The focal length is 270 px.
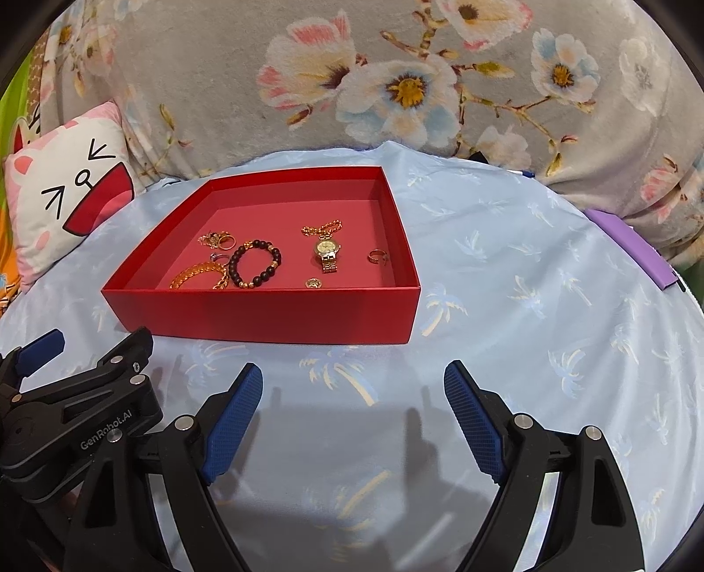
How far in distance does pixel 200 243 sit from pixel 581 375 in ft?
1.305

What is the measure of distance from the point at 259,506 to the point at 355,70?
1.777 ft

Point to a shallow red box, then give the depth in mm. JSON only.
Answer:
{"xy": [263, 315], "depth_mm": 161}

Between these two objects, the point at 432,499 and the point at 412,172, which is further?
the point at 412,172

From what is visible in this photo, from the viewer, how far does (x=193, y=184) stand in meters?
0.420

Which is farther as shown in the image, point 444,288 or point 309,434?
point 444,288

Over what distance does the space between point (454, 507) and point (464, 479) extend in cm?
1.6

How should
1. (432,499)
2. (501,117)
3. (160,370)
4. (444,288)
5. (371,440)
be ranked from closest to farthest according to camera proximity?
1. (432,499)
2. (371,440)
3. (160,370)
4. (444,288)
5. (501,117)

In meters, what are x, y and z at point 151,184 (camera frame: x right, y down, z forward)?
(-0.495, -0.273, 0.490)

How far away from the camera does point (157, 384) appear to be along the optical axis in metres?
0.148

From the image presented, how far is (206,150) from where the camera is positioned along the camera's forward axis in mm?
452

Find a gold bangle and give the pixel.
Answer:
(197, 274)

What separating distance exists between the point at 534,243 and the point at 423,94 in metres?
0.313

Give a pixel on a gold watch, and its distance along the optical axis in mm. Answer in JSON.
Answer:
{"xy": [326, 252], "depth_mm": 236}

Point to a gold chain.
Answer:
(320, 229)

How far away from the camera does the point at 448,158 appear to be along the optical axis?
468 millimetres

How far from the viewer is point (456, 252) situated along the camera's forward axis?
265mm

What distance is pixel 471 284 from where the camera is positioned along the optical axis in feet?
0.745

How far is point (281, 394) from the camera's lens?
0.151 meters

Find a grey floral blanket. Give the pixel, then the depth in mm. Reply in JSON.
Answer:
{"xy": [396, 79], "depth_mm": 348}

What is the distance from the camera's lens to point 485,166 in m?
0.412

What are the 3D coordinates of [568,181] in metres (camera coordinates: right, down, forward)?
(0.444, -0.236, 0.395)

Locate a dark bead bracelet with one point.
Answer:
[254, 263]
